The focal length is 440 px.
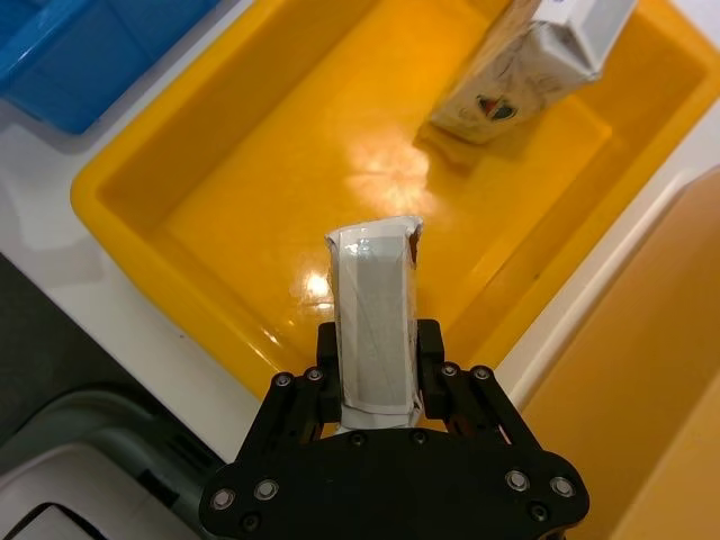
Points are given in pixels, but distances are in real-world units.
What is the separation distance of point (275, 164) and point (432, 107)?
0.098 m

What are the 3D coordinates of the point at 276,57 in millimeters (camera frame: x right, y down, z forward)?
(-43, -105, 217)

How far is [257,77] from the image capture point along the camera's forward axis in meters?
0.216

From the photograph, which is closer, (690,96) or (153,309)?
(690,96)

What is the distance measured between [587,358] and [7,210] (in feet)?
1.066

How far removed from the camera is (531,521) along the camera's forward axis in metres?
0.101

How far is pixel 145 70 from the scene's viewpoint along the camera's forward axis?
0.253m

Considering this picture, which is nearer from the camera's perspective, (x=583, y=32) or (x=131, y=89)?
(x=583, y=32)

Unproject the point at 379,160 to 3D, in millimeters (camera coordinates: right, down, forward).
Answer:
(10, -63, 255)

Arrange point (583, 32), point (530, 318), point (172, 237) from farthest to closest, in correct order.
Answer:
point (172, 237)
point (530, 318)
point (583, 32)

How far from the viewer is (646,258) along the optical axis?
0.793ft

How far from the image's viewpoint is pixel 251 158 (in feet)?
0.827

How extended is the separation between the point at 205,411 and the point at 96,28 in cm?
20.0

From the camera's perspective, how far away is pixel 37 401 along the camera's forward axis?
0.877m

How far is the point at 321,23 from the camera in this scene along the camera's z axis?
227 mm

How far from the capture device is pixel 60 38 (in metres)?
0.190

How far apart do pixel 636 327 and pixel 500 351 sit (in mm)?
69

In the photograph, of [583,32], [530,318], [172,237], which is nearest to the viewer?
[583,32]

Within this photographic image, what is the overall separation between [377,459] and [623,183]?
16.1 cm

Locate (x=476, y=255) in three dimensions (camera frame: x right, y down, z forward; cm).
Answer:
(6.6, -0.8, 25.5)

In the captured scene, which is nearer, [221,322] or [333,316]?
[221,322]

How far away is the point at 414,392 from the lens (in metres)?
0.151

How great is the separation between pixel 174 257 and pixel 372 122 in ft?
0.436
